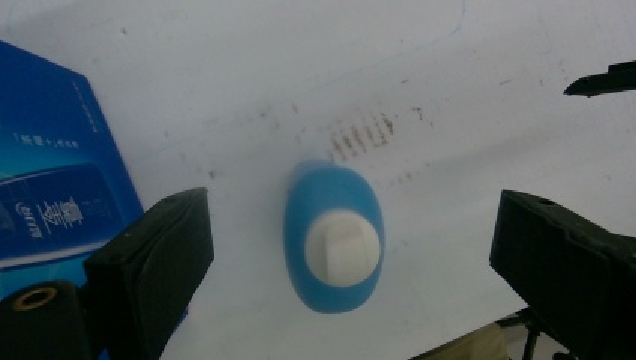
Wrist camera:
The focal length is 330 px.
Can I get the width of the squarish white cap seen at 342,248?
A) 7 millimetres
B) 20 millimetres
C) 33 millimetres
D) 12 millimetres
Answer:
C
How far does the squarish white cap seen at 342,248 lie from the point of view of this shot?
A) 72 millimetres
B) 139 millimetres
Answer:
B
